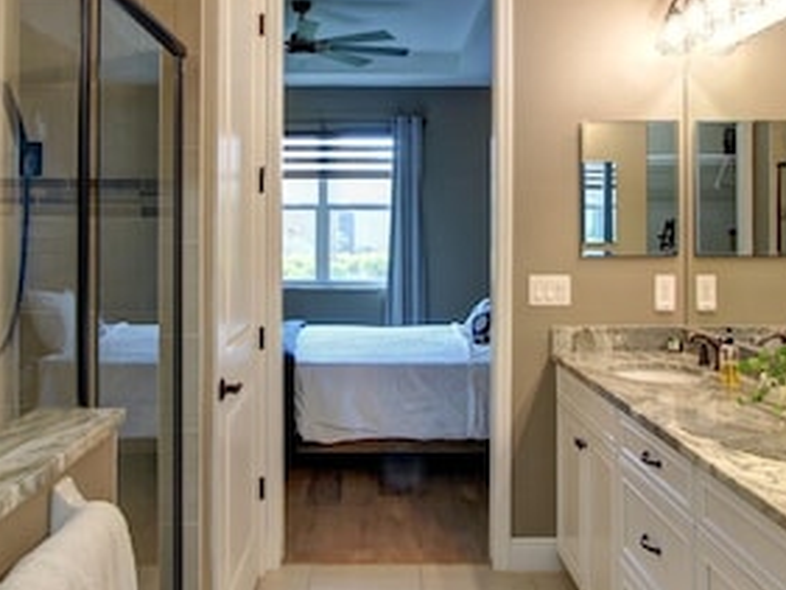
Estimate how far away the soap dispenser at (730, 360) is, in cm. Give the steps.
Edge pixels: (727, 331), (730, 390)
True size ≈ 20.0 cm
Apparent size = √((730 − 727)² + (390 − 331)²) = 59 px
Focal length ≈ 690 px
Depth = focal length × true size / apparent size = 690 × 20.0 / 59 = 233.9 cm
